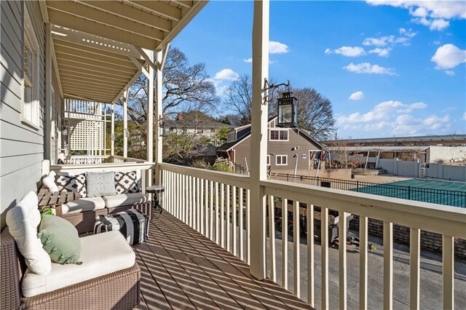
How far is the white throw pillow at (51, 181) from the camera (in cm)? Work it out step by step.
Endpoints: (50, 171), (54, 192)
True size: about 30.9 cm
Size in the image = sqrt((54 - 50)^2 + (192 - 171)^2) = 21 px
Focal length: about 240 px
Distance = focal length * true size / size in the image = 240 * 30.9 / 21 = 353.1 cm
